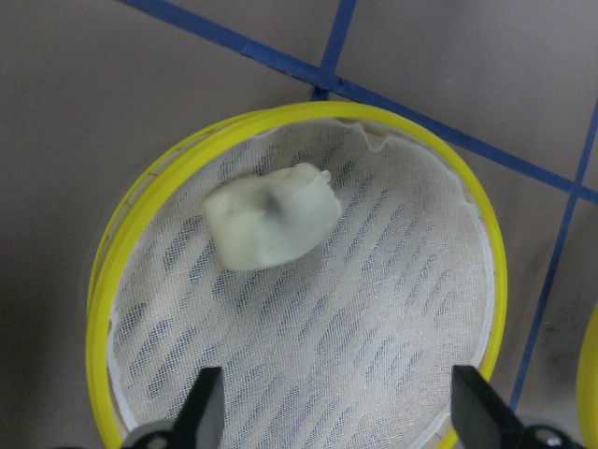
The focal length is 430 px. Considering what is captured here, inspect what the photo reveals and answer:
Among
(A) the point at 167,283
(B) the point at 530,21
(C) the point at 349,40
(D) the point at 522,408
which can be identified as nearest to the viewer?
(A) the point at 167,283

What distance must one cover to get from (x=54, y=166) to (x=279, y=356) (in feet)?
0.489

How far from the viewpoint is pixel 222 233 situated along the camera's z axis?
205mm

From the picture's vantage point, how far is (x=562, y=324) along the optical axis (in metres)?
0.368

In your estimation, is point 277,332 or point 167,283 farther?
point 277,332

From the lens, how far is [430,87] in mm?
285

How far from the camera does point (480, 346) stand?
254 millimetres

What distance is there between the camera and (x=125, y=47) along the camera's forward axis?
0.697ft

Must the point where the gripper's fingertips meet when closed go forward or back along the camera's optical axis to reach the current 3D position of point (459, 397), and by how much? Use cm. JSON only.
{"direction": "back", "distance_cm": 2.0}

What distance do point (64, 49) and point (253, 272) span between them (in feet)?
0.458

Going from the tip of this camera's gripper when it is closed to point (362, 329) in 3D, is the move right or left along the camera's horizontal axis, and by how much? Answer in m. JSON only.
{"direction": "right", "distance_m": 0.023}

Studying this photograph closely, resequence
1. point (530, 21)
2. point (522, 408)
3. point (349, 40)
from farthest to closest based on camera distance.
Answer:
1. point (522, 408)
2. point (530, 21)
3. point (349, 40)

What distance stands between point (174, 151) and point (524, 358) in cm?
31.8

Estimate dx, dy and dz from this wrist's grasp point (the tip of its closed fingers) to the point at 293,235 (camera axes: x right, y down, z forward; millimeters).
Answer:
(-16, -53, 56)

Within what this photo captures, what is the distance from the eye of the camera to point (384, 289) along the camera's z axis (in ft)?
0.841

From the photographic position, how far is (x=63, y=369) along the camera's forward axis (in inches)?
8.64

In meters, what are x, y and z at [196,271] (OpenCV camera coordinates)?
(-0.052, 0.023, 0.211)

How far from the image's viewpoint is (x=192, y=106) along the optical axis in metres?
0.228

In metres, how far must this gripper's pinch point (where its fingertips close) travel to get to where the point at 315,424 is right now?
0.106

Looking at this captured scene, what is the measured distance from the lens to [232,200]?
202mm

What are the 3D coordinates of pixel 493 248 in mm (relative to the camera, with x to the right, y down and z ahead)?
(107, 14, 243)

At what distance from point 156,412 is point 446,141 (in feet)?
0.787

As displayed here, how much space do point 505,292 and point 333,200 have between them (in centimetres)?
11.7

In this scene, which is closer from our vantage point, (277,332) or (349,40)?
(277,332)

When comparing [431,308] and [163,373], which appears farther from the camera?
[431,308]

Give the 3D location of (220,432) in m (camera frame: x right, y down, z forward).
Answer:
(-0.028, 0.070, 0.146)

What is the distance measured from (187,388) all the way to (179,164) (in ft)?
0.376
